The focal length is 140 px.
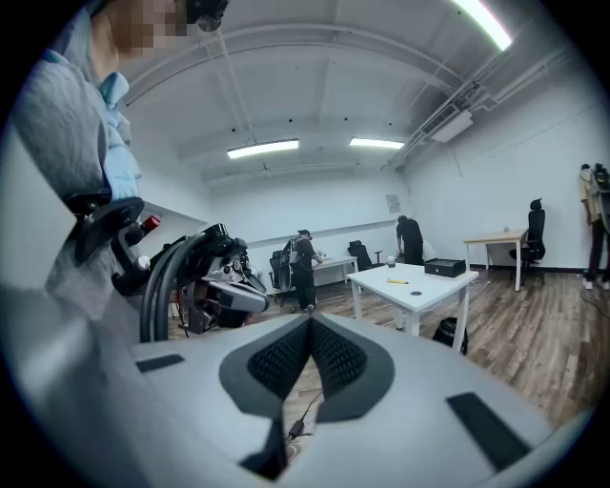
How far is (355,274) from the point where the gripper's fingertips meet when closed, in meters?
1.258

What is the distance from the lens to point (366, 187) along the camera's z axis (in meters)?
3.546

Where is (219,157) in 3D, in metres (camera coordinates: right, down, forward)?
(-1.919, -1.755, 2.481)

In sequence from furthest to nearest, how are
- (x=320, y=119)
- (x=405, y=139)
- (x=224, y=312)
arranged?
1. (x=405, y=139)
2. (x=320, y=119)
3. (x=224, y=312)

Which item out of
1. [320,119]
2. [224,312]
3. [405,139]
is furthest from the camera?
[405,139]

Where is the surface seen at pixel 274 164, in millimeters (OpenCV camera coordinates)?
(-843, -1748, 2997)

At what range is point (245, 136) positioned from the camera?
2.115 meters

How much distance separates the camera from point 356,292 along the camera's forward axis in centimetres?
127.3

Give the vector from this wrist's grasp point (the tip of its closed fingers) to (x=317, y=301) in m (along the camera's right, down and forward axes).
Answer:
(0.135, 1.100, 2.519)

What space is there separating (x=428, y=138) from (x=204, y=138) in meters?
4.773

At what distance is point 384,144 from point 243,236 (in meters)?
3.556

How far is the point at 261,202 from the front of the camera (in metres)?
3.282

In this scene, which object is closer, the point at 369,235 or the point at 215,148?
the point at 215,148

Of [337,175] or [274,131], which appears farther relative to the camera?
[337,175]

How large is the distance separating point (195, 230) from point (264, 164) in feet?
7.063

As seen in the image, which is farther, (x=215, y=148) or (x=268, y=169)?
(x=268, y=169)

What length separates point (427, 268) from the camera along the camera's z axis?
80.5 centimetres

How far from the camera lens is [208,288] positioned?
0.656 feet

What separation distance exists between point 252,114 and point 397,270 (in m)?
2.947

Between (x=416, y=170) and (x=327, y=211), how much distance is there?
9.103 feet

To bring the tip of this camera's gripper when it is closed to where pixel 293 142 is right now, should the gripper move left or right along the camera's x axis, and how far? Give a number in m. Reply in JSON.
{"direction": "left", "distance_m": 0.275}

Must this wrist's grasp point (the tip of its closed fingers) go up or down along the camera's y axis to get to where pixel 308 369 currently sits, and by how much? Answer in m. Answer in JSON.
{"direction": "down", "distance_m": 1.148}

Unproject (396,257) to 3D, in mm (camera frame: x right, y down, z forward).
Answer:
(2294, 444, 3518)

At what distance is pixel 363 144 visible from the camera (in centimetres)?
220.4

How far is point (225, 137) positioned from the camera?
2056 millimetres

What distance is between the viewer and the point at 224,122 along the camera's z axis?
1.775 metres

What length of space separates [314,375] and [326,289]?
2301 mm
